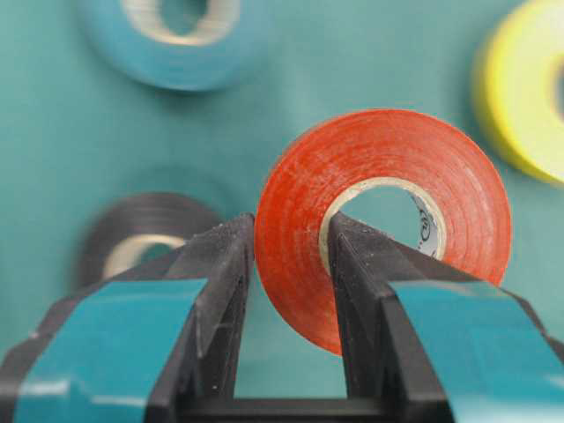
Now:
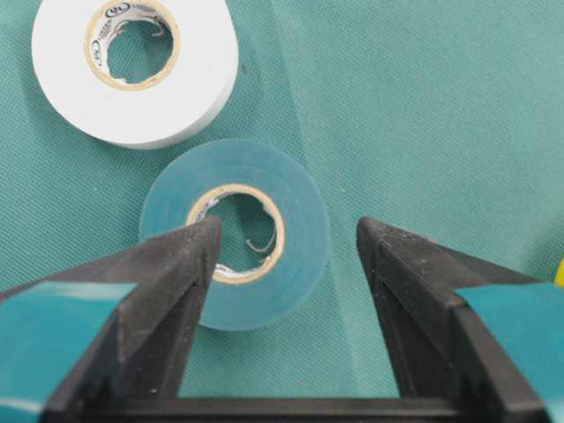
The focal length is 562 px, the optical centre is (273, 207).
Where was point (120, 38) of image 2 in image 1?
out of view
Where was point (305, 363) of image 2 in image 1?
[263, 144]
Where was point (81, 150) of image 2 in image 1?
out of view
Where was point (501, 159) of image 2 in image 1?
out of view
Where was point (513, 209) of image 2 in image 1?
[464, 13]
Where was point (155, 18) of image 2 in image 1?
out of view
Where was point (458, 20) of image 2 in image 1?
out of view
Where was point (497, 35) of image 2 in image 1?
out of view
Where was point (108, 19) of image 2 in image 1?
out of view
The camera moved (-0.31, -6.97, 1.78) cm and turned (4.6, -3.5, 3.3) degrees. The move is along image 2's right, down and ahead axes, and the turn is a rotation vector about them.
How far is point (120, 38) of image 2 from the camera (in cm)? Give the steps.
In image 1: out of view, so can't triangulate
Depth ≈ 22.7 cm
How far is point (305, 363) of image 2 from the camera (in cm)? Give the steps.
In image 1: (263, 144)
Lens distortion: small
With the camera's turn undone = (263, 144) rotated by (-4.6, 3.5, -3.3) degrees = (295, 189)
Disparity in y = 189 − 363 = -174 px
Pixels from centre = 189 − 207 = -18 px
Depth = (focal length × move down − pixels from centre × move ahead) / disparity = (562 × (-6.97) − (-18) × 1.78) / (-174) = (-3917.14 − (-32.04)) / (-174) = -3885.1 / (-174) = 22.3 cm
